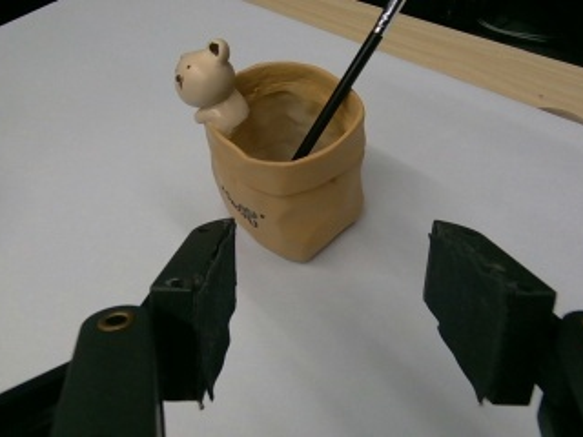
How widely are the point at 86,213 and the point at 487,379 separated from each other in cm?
26.0

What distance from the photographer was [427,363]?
17.8 cm

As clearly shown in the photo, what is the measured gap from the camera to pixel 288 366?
0.185 meters

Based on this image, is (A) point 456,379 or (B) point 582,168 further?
(B) point 582,168

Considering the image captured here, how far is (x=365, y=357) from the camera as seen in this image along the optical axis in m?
0.183

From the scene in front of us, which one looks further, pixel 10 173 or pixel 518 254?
pixel 10 173

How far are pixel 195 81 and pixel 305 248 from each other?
9.6 cm

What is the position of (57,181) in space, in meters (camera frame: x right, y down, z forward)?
(-0.171, -0.027, 0.289)

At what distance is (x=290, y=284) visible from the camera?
0.211m

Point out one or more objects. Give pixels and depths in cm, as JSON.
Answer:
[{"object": "thin black pen", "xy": [345, 82], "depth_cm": 17.6}]

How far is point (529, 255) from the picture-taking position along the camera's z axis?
0.203 meters

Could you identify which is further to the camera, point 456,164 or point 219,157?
point 456,164

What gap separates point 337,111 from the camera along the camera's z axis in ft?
0.646

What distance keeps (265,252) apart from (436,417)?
0.383 ft

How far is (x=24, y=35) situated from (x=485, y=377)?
563 mm

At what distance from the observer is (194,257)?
0.267ft

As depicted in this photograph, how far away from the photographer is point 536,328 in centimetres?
6.8

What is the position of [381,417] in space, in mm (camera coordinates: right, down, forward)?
(38, 85, 167)
